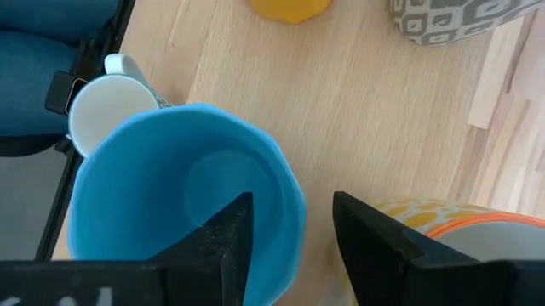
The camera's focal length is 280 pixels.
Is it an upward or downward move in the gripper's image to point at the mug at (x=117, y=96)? Up
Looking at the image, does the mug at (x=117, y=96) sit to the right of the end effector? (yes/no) No
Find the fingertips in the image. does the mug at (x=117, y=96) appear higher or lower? Higher
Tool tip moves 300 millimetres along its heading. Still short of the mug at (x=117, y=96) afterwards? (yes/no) No
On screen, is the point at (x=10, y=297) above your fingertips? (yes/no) No
